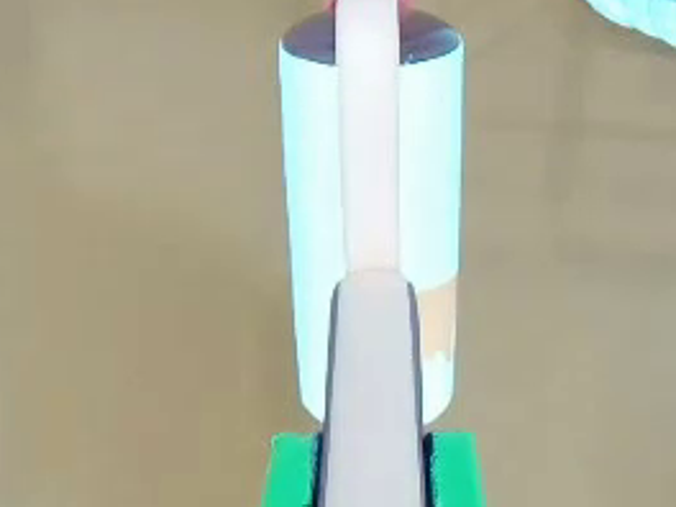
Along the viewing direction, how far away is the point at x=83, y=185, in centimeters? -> 40.2
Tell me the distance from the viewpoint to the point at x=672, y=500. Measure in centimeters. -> 48.1
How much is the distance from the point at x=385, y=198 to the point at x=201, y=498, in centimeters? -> 31.5
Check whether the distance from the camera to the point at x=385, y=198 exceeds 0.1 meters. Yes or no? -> yes
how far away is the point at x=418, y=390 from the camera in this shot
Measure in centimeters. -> 14.6
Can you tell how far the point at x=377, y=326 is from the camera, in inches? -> 6.3
